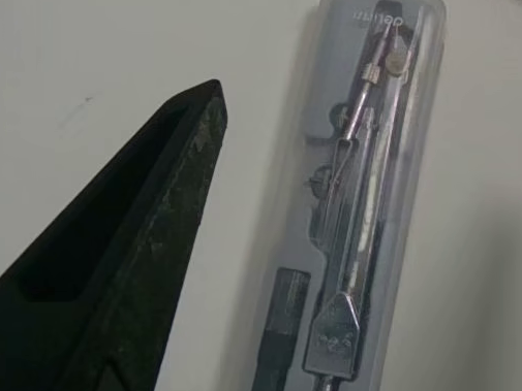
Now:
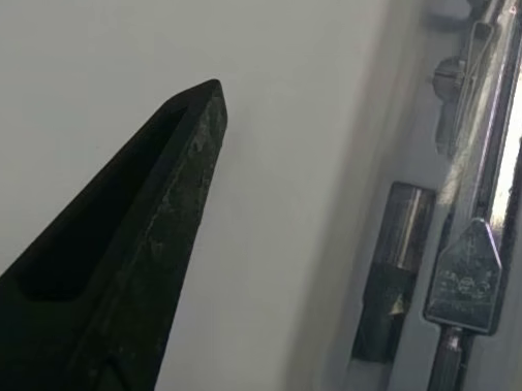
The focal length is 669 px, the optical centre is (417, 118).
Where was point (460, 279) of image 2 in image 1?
[328, 339]
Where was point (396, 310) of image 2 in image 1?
[281, 365]
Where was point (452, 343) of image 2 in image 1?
[326, 388]
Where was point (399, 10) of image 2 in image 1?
[288, 127]
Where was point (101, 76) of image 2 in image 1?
[63, 193]
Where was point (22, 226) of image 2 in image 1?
hidden
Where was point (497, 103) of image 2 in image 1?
[357, 201]
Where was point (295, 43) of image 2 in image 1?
hidden
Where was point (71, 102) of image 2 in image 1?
[41, 214]
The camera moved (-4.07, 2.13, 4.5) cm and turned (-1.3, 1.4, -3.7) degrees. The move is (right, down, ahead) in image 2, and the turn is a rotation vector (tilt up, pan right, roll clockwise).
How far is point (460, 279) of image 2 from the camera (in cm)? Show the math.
In image 1: (328, 339)
Lens distortion: small
Corrected for the turn = (328, 339) rotated by (1.3, -1.4, 3.7) degrees = (298, 316)
Shift in x = 298 − 460 = -162 px
Pixels from centre = 298 − 417 = -119 px
Depth = (focal length × move right − pixels from centre × move ahead) / shift = (669 × (-4.07) − (-119) × 4.5) / (-162) = (-2722.83 − (-535.5)) / (-162) = -2187.33 / (-162) = 13.5 cm
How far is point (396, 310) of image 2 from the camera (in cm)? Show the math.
In image 1: (281, 365)
Lens distortion: small
Corrected for the turn = (281, 365) rotated by (1.3, -1.4, 3.7) degrees = (250, 339)
Shift in x = 250 − 396 = -146 px
Pixels from centre = 250 − 417 = -167 px
Depth = (focal length × move right − pixels from centre × move ahead) / shift = (669 × (-4.07) − (-167) × 4.5) / (-146) = (-2722.83 − (-751.5)) / (-146) = -1971.33 / (-146) = 13.5 cm
